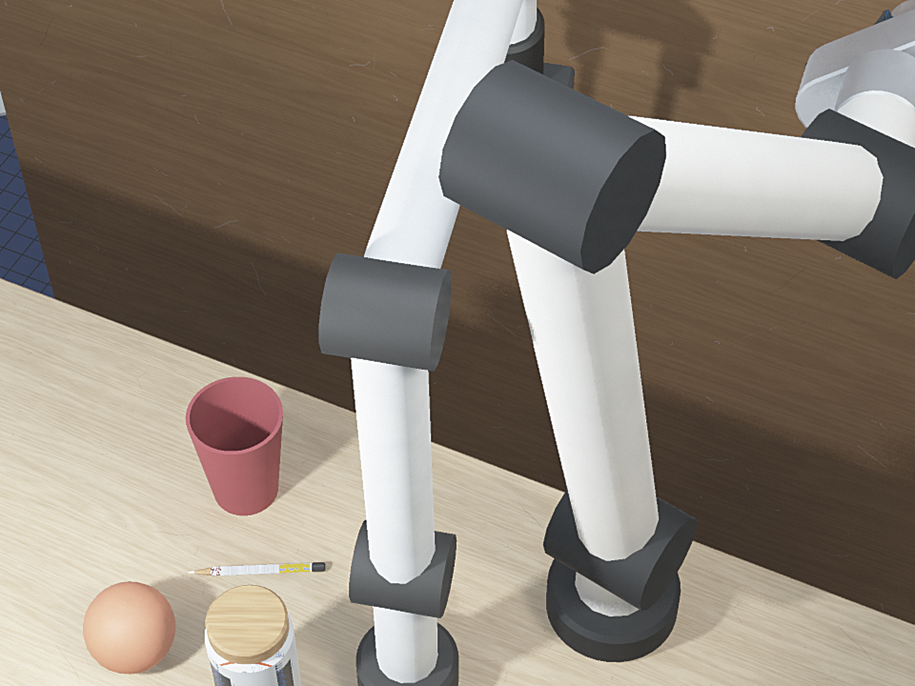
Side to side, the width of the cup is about 6 cm.
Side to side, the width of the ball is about 6 cm.
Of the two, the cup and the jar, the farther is the cup.
